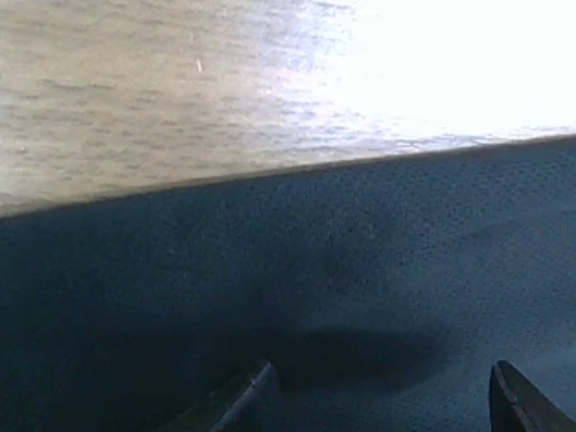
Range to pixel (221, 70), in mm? 140 mm.
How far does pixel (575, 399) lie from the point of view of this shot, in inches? 7.3 in.
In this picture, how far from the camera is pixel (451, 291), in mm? 168 mm.
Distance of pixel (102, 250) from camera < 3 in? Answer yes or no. No.
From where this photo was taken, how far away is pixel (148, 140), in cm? 13.9 cm.
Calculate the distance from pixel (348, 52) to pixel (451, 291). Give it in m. 0.061 m.
